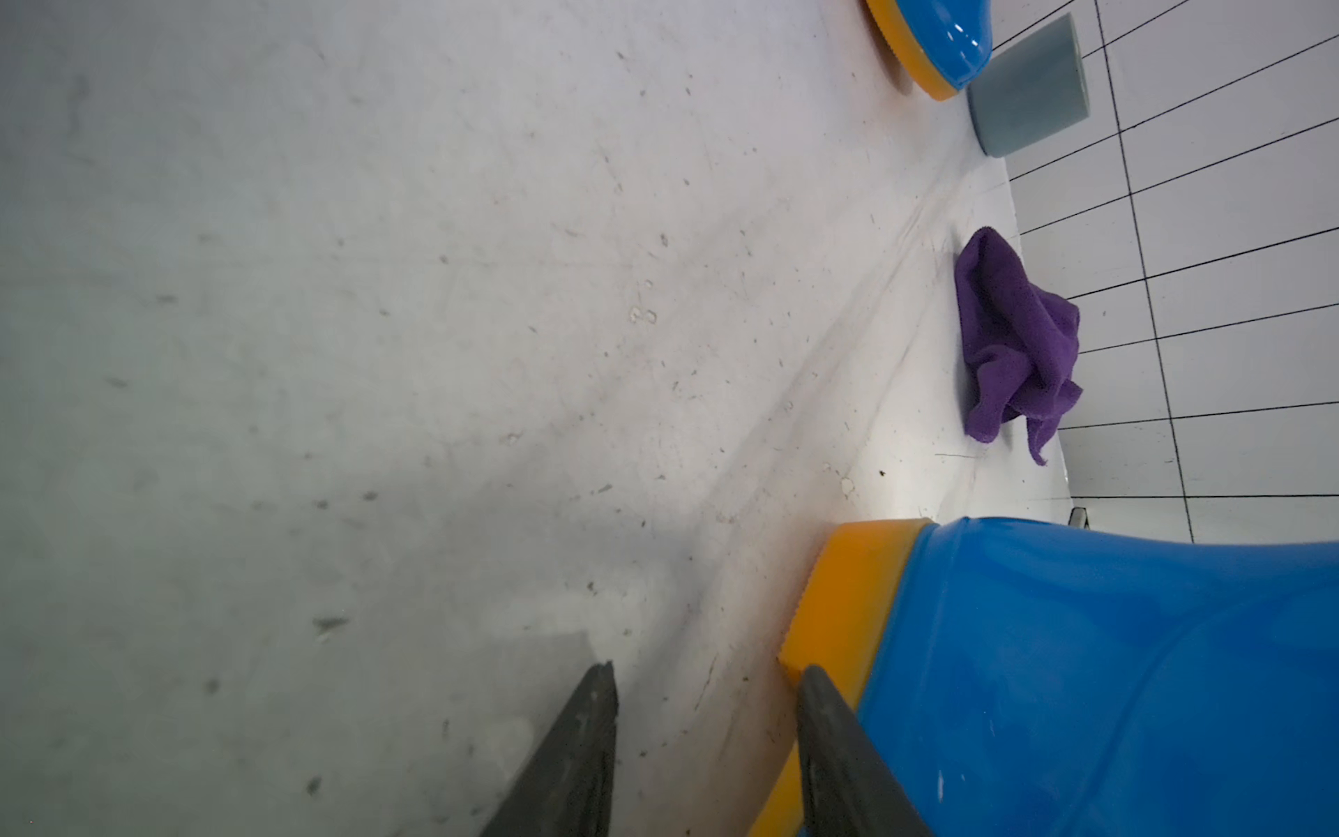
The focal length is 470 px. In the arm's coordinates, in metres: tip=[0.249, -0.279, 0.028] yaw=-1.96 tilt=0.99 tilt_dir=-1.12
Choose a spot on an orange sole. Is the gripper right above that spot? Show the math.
Orange sole: at (848, 601)
Where the gripper would land: (646, 671)
Offset right in the image ≈ 0.054 m
Offset up in the image ≈ 0.010 m
Image right, in the arm's axes = (cos(yaw), sin(yaw)) = (cos(-1.96), sin(-1.96)) = (-0.379, -0.925)
Image up, in the arm's axes = (-sin(yaw), cos(yaw)) = (0.925, -0.379)
Move = offset right * image right + offset up * image up = 0.054 * (-0.379, -0.925) + 0.010 * (0.925, -0.379) = (-0.011, -0.054) m
Target = tip + move = (0.249, -0.279) + (-0.011, -0.054) = (0.238, -0.333) m
Length of the move = sqrt((-0.011)^2 + (-0.054)^2) = 0.055 m
Lined up (within 0.02 m)? 0.055 >= 0.02, so no
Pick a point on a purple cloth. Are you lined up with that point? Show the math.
Purple cloth: at (1015, 340)
Where the gripper would land: (646, 671)
Offset right in the image ≈ 0.272 m
Offset up in the image ≈ 0.133 m
Image right, in the arm's axes = (cos(yaw), sin(yaw)) = (cos(-1.96), sin(-1.96)) = (-0.379, -0.925)
Image up, in the arm's axes = (-sin(yaw), cos(yaw)) = (0.925, -0.379)
Move = offset right * image right + offset up * image up = 0.272 * (-0.379, -0.925) + 0.133 * (0.925, -0.379) = (0.020, -0.302) m
Target = tip + move = (0.249, -0.279) + (0.020, -0.302) = (0.269, -0.581) m
Length of the move = sqrt(0.020^2 + (-0.302)^2) = 0.303 m
Lined up (within 0.02 m)? 0.303 >= 0.02, so no
